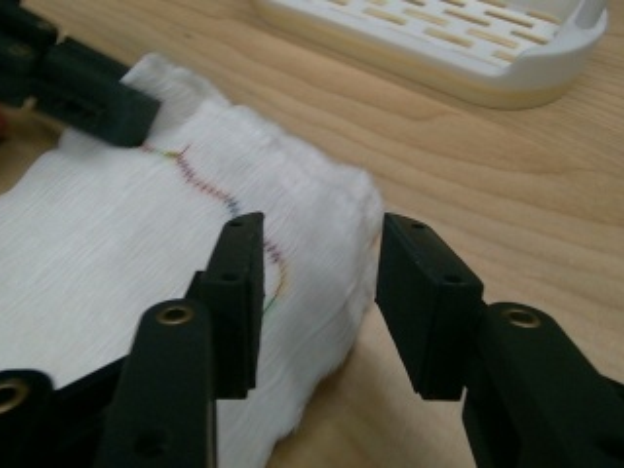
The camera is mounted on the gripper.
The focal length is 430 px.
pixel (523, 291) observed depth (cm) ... 13.3
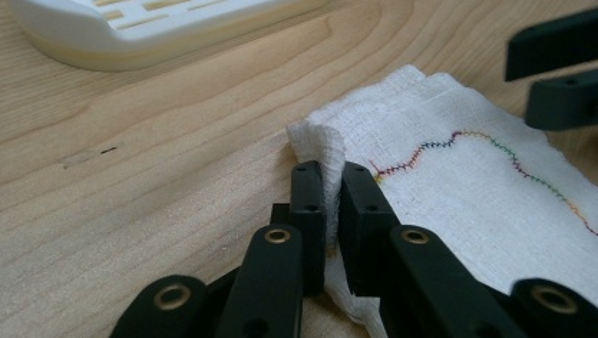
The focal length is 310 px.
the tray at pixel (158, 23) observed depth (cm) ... 12.6
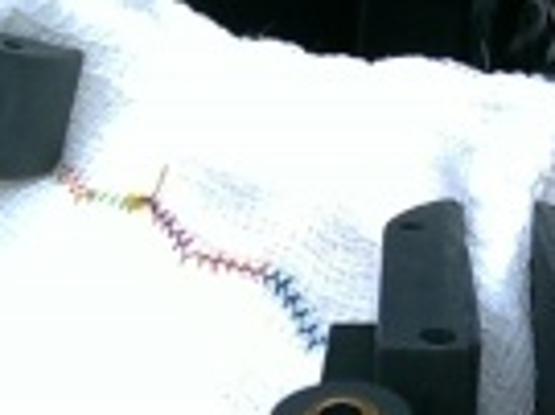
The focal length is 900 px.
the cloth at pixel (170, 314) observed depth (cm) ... 13.7
